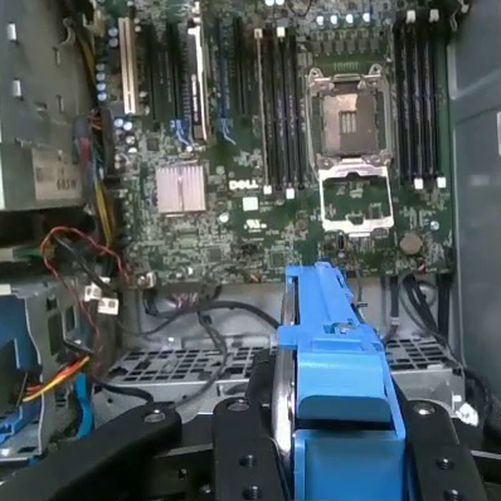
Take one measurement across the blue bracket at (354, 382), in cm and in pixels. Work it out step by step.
Real size ≈ 1.9 cm
Endpoints: (296, 389), (390, 379)
Size in pixels = √((390 − 296)² + (389 − 379)²) = 95 px
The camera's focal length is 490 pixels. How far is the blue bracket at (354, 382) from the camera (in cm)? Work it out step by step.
Distance = focal length × real size / size in pixels = 490 × 1.9 / 95 = 9.8 cm
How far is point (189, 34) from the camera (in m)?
0.39
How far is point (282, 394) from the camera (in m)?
0.11
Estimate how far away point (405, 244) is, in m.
0.46
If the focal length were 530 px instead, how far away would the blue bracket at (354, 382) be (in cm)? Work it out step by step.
Distance = focal length × real size / size in pixels = 530 × 1.9 / 95 = 10.6 cm
